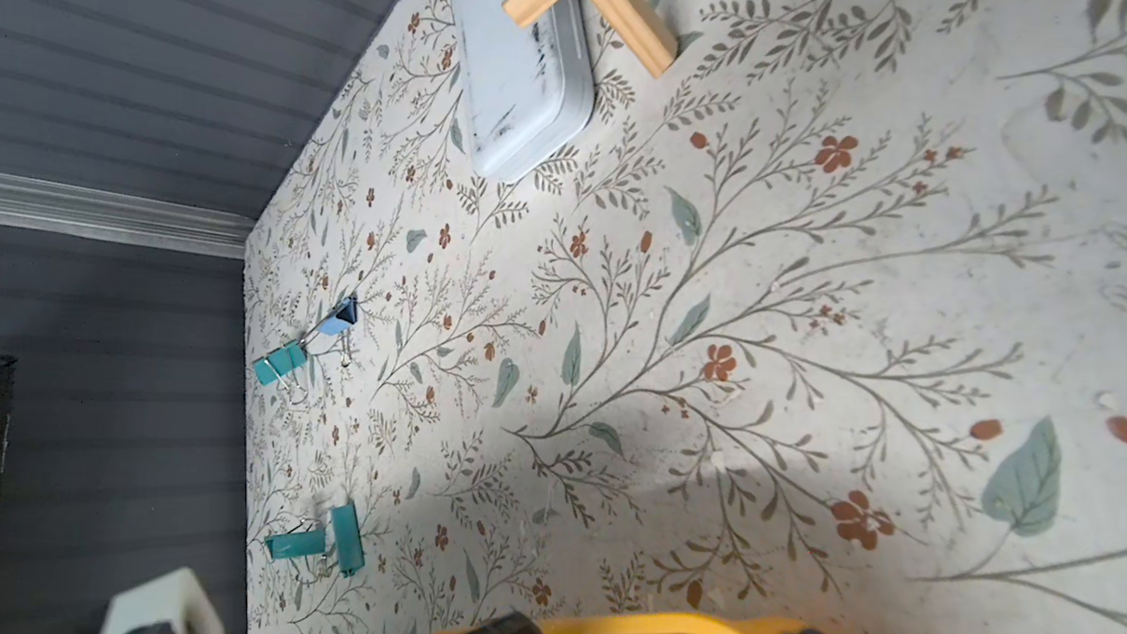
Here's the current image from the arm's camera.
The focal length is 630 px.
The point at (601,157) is zero millimetres above the table.
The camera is two hundred forty-six millimetres above the table.
